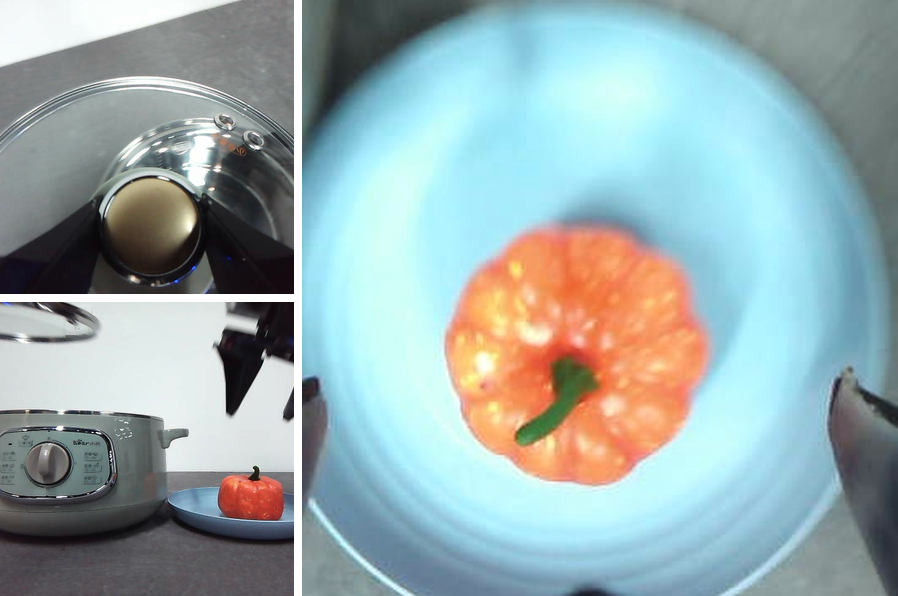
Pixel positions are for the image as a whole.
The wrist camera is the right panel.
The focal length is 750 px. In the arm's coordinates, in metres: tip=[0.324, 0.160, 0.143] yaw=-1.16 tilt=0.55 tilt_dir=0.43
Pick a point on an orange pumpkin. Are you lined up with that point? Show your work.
Orange pumpkin: at (578, 352)
Where the gripper would land: (578, 395)
Gap right in the picture ≈ 0.001 m
Gap up in the picture ≈ 0.012 m
Picture right, in the arm's axes = (cos(yaw), sin(yaw)) = (cos(-1.16), sin(-1.16)) = (0.399, -0.917)
Picture up, in the arm's axes = (-sin(yaw), cos(yaw)) = (0.917, 0.399)
Move = gap right * picture right + gap up * picture up = 0.001 * (0.399, -0.917) + 0.012 * (0.917, 0.399) = (0.011, 0.004) m
New position = tip + move = (0.324, 0.160) + (0.011, 0.004) = (0.335, 0.164) m
Distance to move = sqrt(0.011^2 + 0.004^2) = 0.012 m
Lined up (within 0.02 m)? 0.012 < 0.02, so yes
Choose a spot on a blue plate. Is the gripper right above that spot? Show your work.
Blue plate: at (415, 155)
Where the gripper would land: (578, 395)
Gap right in the picture ≈ -0.058 m
Gap up in the picture ≈ 0.082 m
Picture right, in the arm's axes = (cos(yaw), sin(yaw)) = (cos(-1.16), sin(-1.16)) = (0.399, -0.917)
Picture up, in the arm's axes = (-sin(yaw), cos(yaw)) = (0.917, 0.399)
Move = gap right * picture right + gap up * picture up = -0.058 * (0.399, -0.917) + 0.082 * (0.917, 0.399) = (0.052, 0.086) m
New position = tip + move = (0.324, 0.160) + (0.052, 0.086) = (0.376, 0.246) m
Distance to move = sqrt(0.052^2 + 0.086^2) = 0.100 m
Lined up (within 0.02 m)? 0.100 >= 0.02, so no
